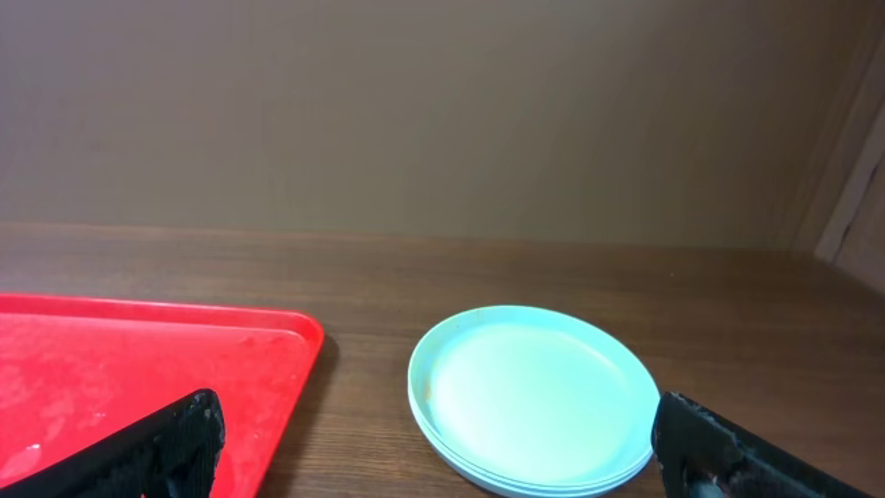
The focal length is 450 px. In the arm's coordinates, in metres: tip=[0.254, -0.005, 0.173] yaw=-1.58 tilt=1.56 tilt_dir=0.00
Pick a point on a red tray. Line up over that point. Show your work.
Red tray: at (103, 357)
Where the gripper would land: below the image
Error right in the image ≈ -0.278 m
Error up in the image ≈ 0.225 m
Image right, in the arm's axes = (cos(yaw), sin(yaw)) = (cos(-1.58), sin(-1.58)) = (-0.009, -1.000)
Image up, in the arm's axes = (-sin(yaw), cos(yaw)) = (1.000, -0.009)
Move = error right × image right + error up × image up = -0.278 × (-0.009, -1.000) + 0.225 × (1.000, -0.009) = (0.228, 0.276) m
Target = tip + move = (0.254, -0.005) + (0.228, 0.276) = (0.482, 0.271) m
Length of the move = √(0.228² + 0.276²) = 0.358 m
Lined up to begin with (within 0.02 m)? 0.358 ≥ 0.02, so no
